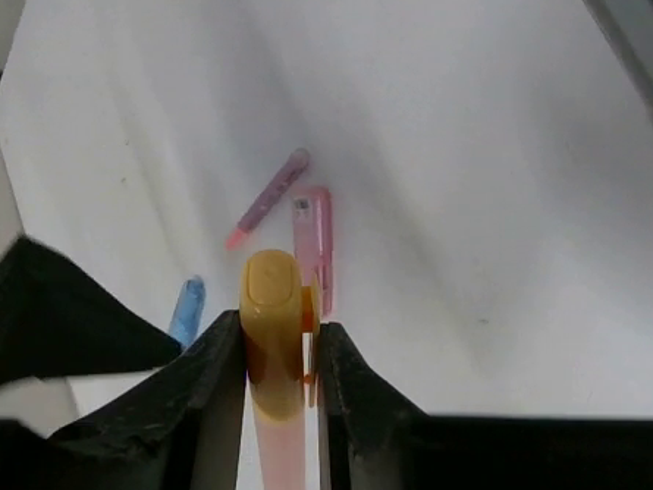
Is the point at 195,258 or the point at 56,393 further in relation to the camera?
the point at 56,393

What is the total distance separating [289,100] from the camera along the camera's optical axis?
37.4 cm

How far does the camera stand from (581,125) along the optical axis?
250 mm

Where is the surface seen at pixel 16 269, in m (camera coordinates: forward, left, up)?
(0.221, 0.122, -0.010)

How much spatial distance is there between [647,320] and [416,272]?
0.115m

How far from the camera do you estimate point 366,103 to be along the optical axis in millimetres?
330

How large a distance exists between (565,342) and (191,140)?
31.7cm

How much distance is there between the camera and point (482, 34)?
27.8 cm

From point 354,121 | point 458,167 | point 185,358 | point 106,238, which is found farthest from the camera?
point 106,238

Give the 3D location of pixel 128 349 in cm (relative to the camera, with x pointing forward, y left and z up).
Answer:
(24.2, 8.5, -4.5)

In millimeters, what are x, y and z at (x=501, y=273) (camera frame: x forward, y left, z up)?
(282, -84, -14)

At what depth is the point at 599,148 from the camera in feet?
0.807

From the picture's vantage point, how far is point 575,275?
0.257 m

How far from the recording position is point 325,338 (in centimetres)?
13.0

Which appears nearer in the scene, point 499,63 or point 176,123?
point 499,63

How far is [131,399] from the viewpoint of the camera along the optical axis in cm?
8.9

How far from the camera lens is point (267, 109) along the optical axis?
389 millimetres

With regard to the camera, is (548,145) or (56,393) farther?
(56,393)

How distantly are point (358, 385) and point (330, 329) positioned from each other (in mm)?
38

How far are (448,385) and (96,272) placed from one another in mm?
438

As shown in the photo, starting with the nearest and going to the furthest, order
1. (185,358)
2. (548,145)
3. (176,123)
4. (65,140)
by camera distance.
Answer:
(185,358)
(548,145)
(176,123)
(65,140)

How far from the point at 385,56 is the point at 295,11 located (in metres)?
0.080

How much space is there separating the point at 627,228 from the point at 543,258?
0.038 meters
